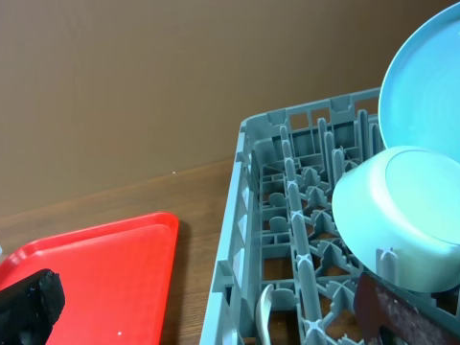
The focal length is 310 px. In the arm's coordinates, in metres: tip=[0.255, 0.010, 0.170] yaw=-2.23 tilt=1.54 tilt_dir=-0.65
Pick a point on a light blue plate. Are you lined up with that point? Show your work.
Light blue plate: at (448, 87)
Spot straight below the gripper: below the picture
Gap right in the picture ~ 0.227 m
Gap up in the picture ~ 0.233 m
Picture right, in the arm's axes = (cos(yaw), sin(yaw)) = (cos(-2.23), sin(-2.23)) = (-0.612, -0.790)
Picture up, in the arm's axes = (-sin(yaw), cos(yaw)) = (0.790, -0.612)
Move = gap right * picture right + gap up * picture up = 0.227 * (-0.612, -0.790) + 0.233 * (0.790, -0.612) = (0.045, -0.322) m
Target = tip + move = (0.255, 0.010) + (0.045, -0.322) = (0.300, -0.312) m
Distance to move = sqrt(0.045**2 + (-0.322)**2) = 0.325 m
Lined up (within 0.02 m)? 0.325 >= 0.02, so no
